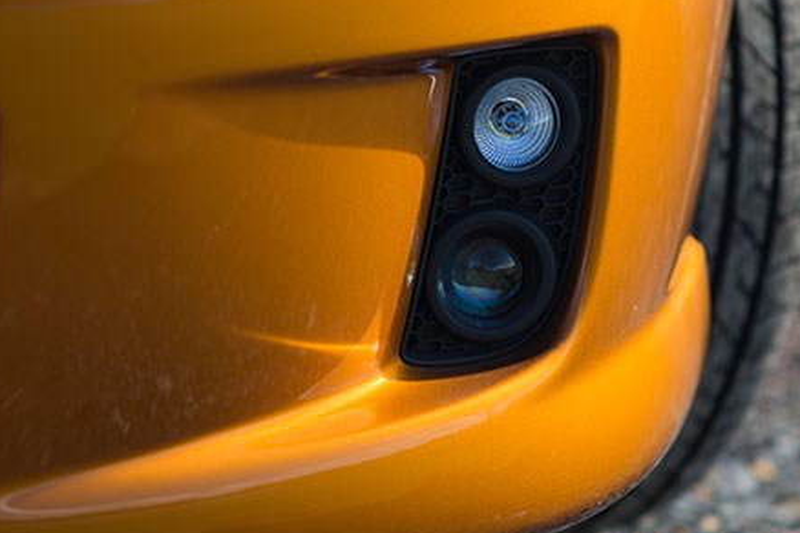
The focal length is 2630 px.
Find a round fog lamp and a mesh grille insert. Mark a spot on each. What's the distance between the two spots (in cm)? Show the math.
Round fog lamp: at (492, 276), depth: about 178.3 cm
Mesh grille insert: at (523, 199), depth: about 178.0 cm
Offset in the image plane: about 5.6 cm
Depth offset = 178.3 - 178.0 = 0.3 cm
Distance = sqrt(offset in the image plane^2 + depth offset^2) = sqrt(5.6^2 + 0.3^2) = 5.6 cm
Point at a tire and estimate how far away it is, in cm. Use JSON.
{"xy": [753, 167], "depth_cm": 211.7}
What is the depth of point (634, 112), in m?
1.783
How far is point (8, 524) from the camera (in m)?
1.674
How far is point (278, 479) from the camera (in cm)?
171.0
